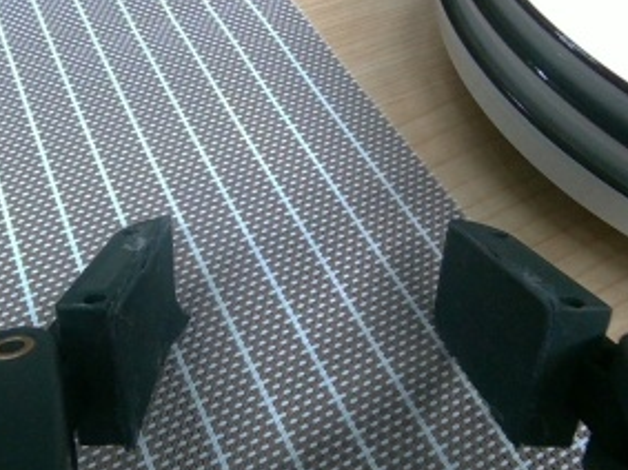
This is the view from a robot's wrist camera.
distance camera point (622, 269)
12.0 cm
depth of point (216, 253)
11.1 cm
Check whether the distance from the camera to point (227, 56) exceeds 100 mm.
yes
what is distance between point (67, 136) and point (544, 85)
11.3 cm
